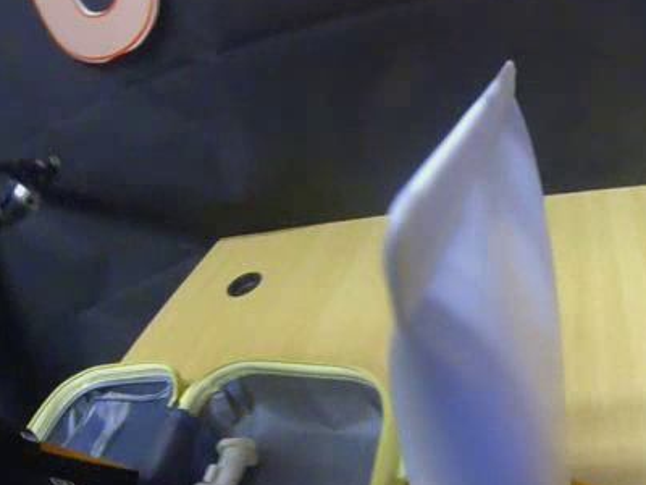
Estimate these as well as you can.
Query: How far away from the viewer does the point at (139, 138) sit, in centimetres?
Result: 72.2 centimetres
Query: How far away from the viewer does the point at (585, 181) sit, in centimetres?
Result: 57.8 centimetres
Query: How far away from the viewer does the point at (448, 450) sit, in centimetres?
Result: 8.2 centimetres
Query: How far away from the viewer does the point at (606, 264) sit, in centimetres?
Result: 48.9 centimetres
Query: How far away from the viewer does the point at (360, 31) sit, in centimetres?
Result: 51.9 centimetres
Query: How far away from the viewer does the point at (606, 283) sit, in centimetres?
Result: 46.7 centimetres
